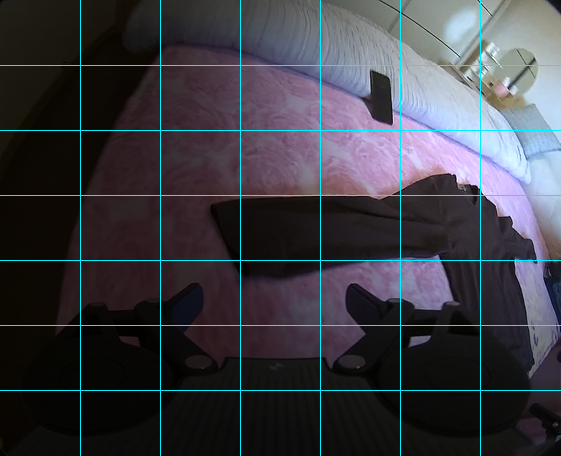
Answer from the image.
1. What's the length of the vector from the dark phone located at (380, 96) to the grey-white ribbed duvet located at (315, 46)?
24.3 centimetres
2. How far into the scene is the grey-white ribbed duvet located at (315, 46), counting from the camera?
53.2 centimetres
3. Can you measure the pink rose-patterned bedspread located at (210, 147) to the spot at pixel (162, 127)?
8.6 centimetres
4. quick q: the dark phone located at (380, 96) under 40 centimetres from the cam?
no
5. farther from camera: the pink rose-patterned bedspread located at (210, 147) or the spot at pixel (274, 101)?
the spot at pixel (274, 101)
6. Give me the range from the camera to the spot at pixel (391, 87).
65.6 centimetres
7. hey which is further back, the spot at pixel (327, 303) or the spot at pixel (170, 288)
the spot at pixel (327, 303)
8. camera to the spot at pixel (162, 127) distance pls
36.1 centimetres
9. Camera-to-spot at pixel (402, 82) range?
66.4 centimetres
